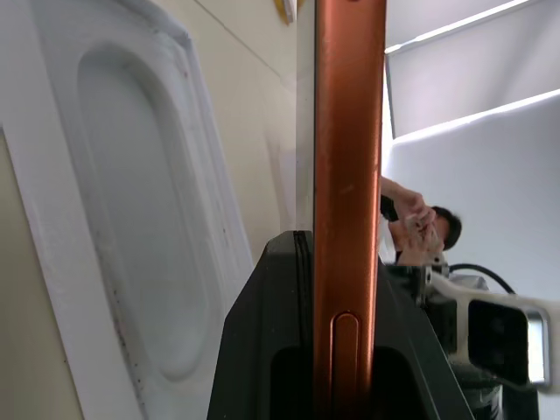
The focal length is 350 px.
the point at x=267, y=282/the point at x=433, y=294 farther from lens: the point at x=433, y=294
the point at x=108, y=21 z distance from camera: 15 centimeters
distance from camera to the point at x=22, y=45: 10 centimeters
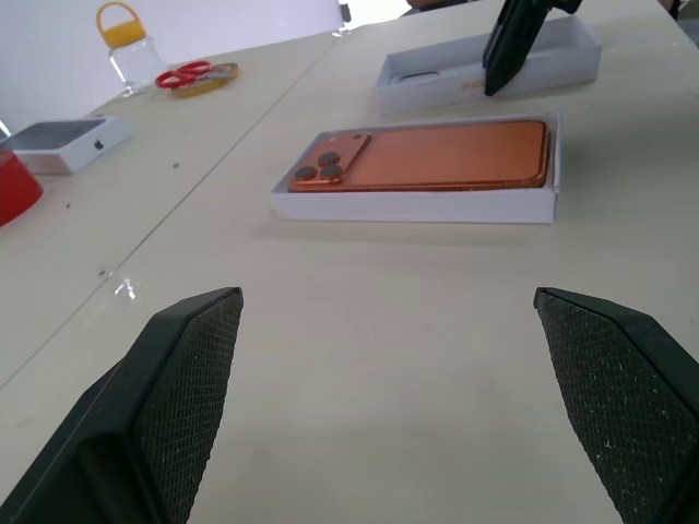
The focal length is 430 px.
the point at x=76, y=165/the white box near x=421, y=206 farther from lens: the point at x=76, y=165
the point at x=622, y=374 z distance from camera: 7 centimeters
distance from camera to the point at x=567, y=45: 39 centimeters
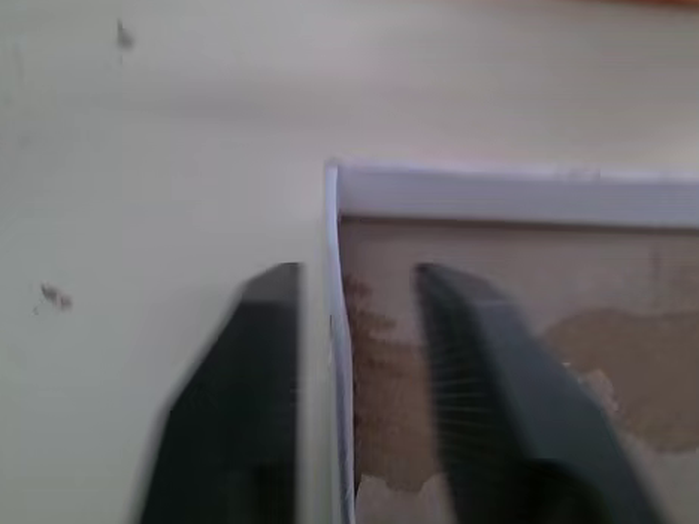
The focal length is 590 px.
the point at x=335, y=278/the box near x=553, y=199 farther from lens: the box near x=553, y=199
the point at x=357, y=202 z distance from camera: 13 centimeters
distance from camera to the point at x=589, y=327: 14 centimeters
